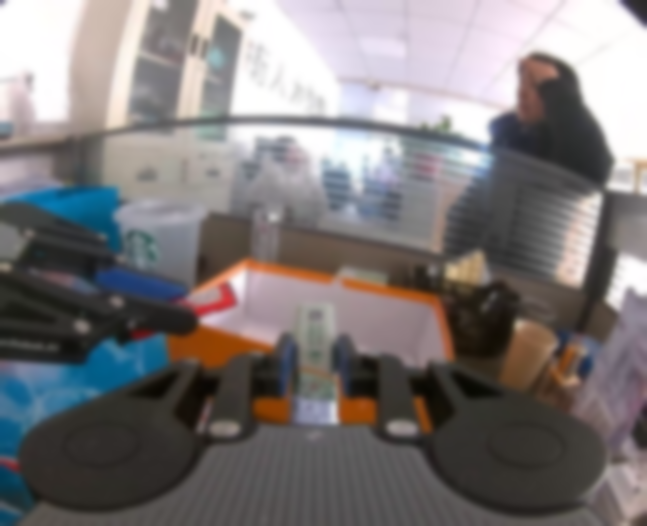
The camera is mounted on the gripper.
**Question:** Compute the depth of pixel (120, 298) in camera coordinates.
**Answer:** 12.0 cm

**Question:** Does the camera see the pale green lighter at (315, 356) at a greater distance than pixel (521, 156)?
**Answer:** Nope

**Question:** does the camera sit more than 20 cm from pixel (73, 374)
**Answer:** Yep

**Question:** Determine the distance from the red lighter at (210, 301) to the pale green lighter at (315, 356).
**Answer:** 7.1 cm

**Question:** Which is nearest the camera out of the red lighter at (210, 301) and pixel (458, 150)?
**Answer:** The red lighter at (210, 301)

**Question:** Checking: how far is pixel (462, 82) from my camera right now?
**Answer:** 322.0 cm

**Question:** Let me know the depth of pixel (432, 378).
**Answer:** 8.4 cm

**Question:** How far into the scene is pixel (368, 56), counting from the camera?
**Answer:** 317.2 cm

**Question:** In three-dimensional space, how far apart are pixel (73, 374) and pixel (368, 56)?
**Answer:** 421.3 cm

